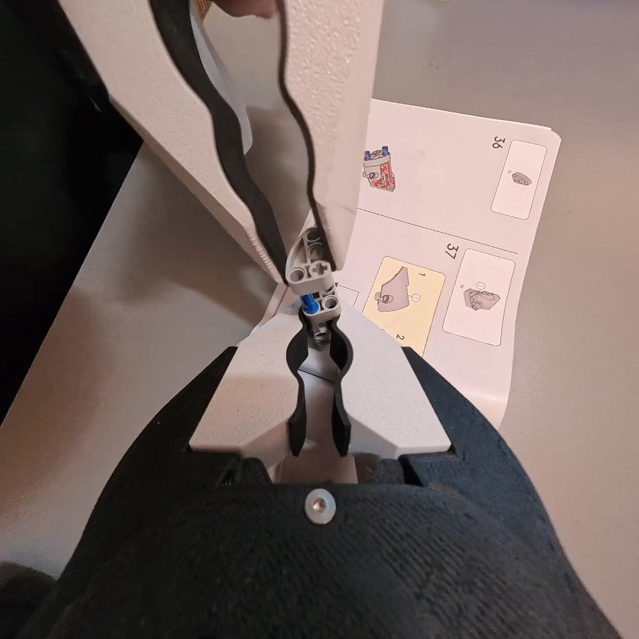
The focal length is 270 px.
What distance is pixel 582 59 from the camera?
181 millimetres

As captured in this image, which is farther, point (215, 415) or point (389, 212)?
point (389, 212)

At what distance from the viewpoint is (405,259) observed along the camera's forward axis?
15.7cm

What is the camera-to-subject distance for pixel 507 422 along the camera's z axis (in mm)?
129

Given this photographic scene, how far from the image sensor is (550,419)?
0.127 metres

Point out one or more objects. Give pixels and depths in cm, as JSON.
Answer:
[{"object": "grey block", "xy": [326, 300], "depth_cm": 10.9}, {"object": "open booklet", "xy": [449, 207], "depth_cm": 16.3}, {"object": "blue pin", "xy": [308, 304], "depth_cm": 10.6}]

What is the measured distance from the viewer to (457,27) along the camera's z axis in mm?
202

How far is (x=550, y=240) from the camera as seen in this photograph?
15.1cm

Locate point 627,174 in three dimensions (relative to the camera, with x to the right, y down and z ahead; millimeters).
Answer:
(179, -84, 156)

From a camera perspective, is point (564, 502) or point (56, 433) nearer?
point (564, 502)

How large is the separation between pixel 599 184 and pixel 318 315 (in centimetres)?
18.6

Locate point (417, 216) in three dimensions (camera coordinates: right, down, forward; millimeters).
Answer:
(60, -63, 164)

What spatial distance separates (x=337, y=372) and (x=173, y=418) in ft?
0.288

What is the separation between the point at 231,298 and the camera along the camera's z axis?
164 millimetres

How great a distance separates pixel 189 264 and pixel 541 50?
0.284m

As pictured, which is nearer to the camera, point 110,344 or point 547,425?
point 547,425

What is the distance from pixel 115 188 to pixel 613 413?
0.352 metres

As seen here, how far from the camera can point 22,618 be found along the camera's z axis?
123 mm
